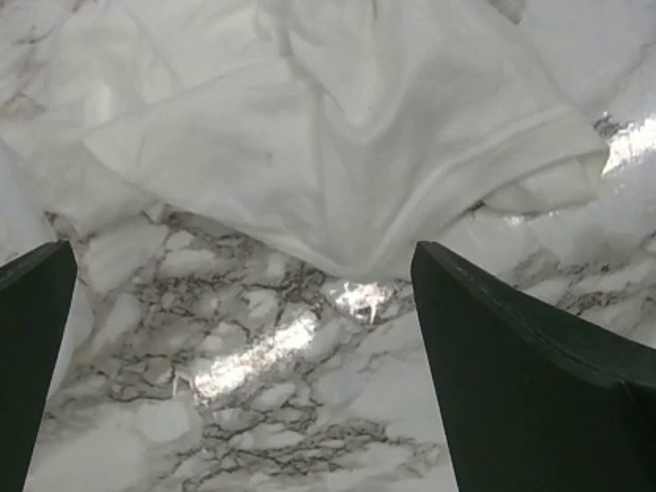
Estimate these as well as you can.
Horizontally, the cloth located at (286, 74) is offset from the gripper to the right.
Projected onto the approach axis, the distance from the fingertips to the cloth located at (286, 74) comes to 15.8cm.
